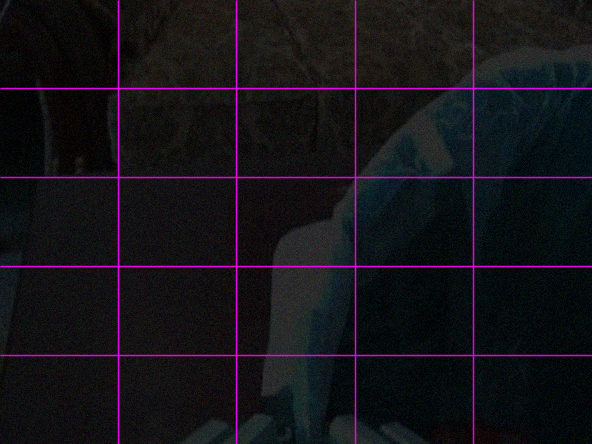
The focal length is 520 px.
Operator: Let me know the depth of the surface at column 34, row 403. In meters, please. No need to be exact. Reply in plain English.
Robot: It's roughly 0.57 m from the lens.
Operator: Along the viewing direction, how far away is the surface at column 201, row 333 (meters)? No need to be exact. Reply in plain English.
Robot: 0.66 m.
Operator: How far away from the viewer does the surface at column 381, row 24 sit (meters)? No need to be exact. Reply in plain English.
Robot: The camera is 1.54 m from the surface at column 381, row 24.
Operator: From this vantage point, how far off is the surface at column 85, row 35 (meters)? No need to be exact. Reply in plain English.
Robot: I'd say 1.17 m.
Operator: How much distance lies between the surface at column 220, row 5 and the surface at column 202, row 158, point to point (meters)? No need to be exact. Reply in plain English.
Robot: approx 0.47 m
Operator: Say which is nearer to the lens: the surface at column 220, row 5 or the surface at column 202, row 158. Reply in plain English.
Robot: The surface at column 202, row 158, by the look of it.
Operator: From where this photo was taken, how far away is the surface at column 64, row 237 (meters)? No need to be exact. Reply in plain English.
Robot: 0.78 m, roughly.
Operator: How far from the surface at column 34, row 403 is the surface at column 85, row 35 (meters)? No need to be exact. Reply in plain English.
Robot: About 0.79 m.
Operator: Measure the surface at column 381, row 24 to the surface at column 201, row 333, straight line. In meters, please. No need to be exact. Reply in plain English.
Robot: Around 1.10 m, point to point.
